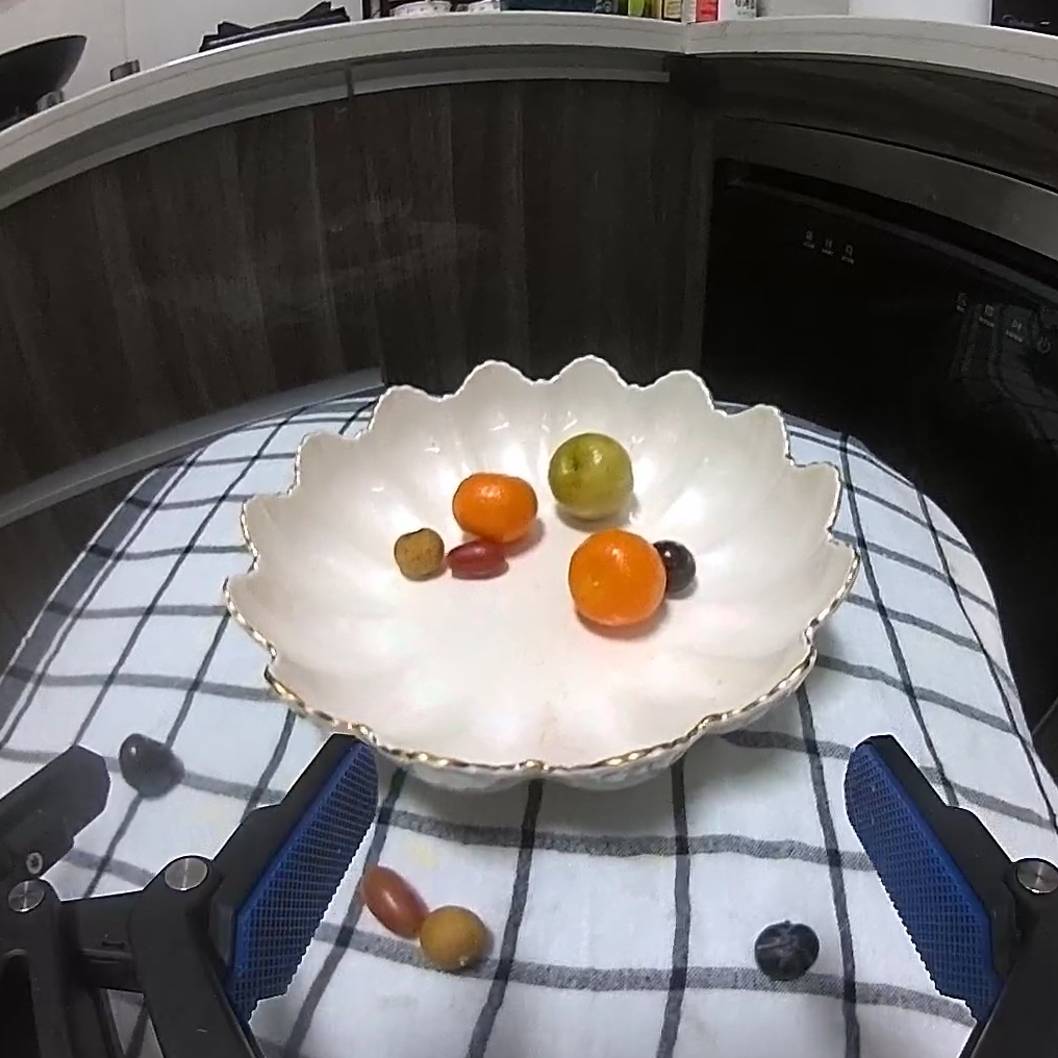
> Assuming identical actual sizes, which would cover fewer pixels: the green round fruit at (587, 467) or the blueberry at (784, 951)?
the green round fruit
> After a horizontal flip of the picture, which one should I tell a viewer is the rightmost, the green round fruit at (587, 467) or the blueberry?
the green round fruit
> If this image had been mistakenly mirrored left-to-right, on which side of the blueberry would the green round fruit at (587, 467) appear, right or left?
right
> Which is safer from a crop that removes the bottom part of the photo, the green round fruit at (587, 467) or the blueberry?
the green round fruit
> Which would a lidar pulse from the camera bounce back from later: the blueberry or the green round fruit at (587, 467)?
the green round fruit
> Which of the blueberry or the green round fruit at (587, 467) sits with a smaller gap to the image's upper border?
the green round fruit
